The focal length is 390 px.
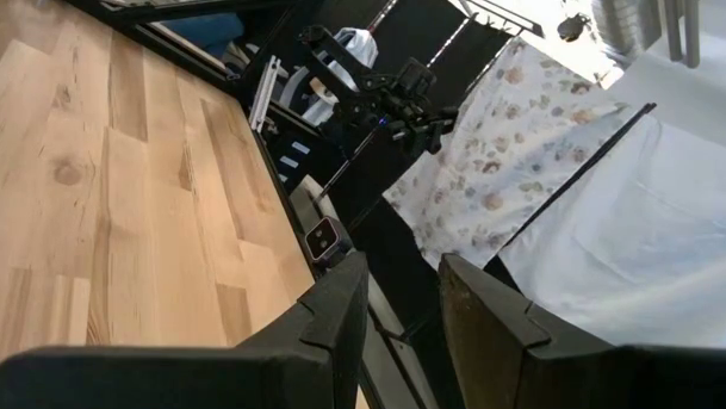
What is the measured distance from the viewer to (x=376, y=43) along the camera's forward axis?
276.8 centimetres

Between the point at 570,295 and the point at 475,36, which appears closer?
the point at 570,295

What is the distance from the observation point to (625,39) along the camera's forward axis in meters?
2.027

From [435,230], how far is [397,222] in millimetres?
369

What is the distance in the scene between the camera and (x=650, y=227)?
1516mm

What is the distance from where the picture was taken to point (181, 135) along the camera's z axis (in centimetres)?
50.7

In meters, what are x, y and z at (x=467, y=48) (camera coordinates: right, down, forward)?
(0.638, -0.948, 2.325)

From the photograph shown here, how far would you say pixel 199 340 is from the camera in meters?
0.289

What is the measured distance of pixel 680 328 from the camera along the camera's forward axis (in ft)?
4.517

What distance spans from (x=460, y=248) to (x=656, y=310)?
0.913 m

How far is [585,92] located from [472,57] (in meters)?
0.696

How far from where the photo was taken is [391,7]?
275.9 centimetres

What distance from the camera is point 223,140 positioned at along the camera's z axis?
0.581 m

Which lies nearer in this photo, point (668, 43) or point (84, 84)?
point (84, 84)

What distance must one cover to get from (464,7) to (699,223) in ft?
5.723

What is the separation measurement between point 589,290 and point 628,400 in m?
1.828

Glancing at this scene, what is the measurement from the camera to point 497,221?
200.7cm

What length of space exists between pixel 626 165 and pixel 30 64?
75.62 inches

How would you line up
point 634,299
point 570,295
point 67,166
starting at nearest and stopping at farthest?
point 67,166 < point 634,299 < point 570,295

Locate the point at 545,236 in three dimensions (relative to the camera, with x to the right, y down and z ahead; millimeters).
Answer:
(850, 150, 1772)

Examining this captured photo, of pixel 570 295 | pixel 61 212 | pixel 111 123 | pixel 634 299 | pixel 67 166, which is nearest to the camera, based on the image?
pixel 61 212

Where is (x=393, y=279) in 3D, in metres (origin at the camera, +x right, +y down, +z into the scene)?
(0.200, 0.479, 2.461)

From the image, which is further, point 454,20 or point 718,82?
point 454,20
